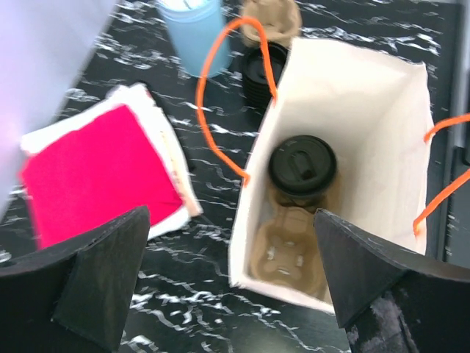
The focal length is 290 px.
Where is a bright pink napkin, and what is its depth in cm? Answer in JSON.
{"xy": [103, 170], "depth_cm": 46.7}
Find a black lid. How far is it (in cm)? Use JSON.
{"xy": [302, 163], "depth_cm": 36.4}
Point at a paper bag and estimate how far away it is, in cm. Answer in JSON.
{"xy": [358, 98], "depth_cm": 29.2}
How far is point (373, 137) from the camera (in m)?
0.328
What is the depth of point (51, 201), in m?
0.462
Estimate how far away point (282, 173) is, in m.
0.366
